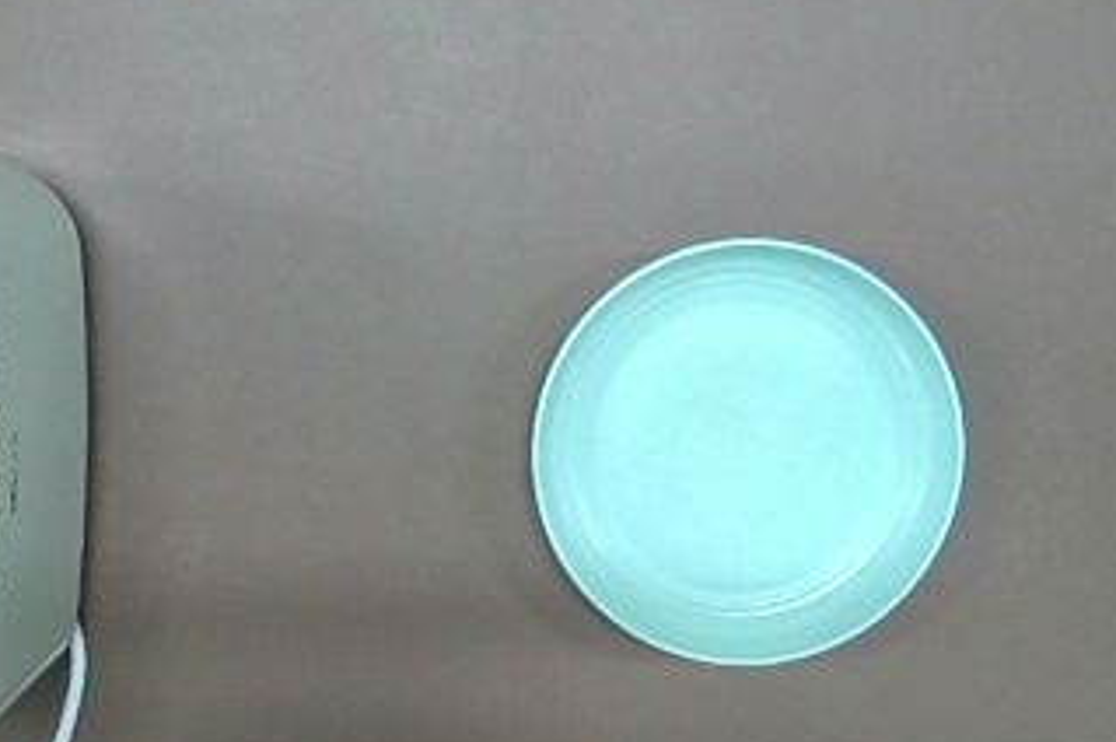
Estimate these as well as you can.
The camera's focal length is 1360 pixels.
**Question:** Before the grasp: does the mint-green plate at pixel (750,421) fit within a 4 inches grip aperture? Answer yes or no.
**Answer:** no

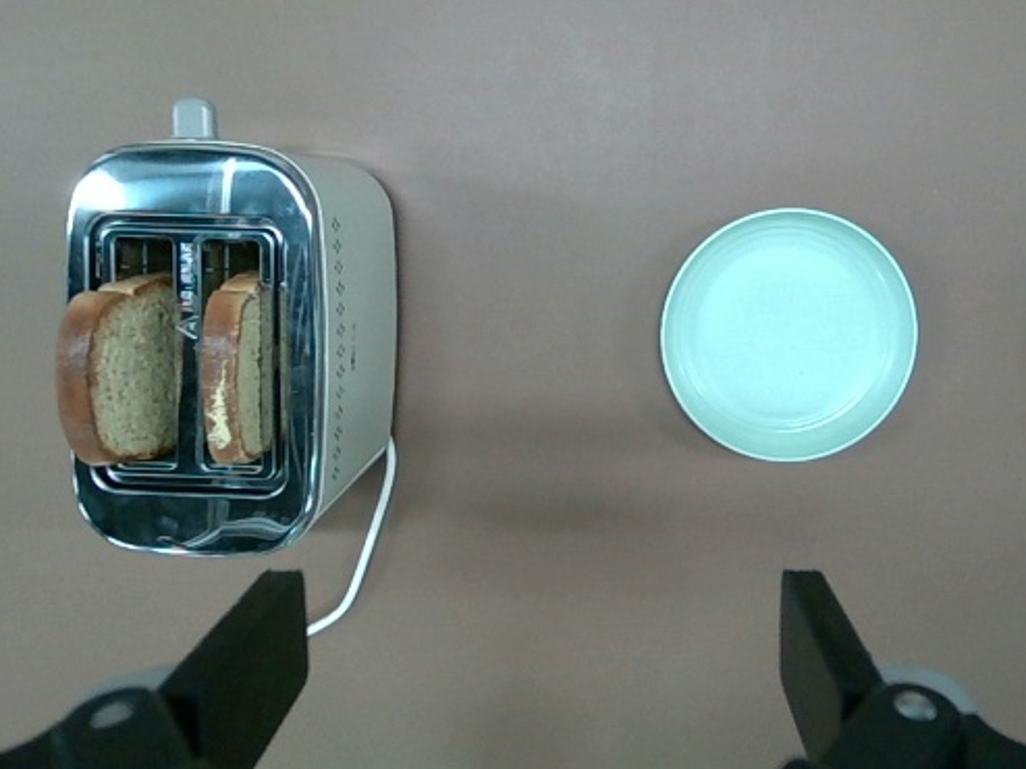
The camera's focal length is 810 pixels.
**Question:** Before the grasp: does the slice at pixel (117,373) fit within a 5 inches grip aperture? Answer yes or no.
**Answer:** yes

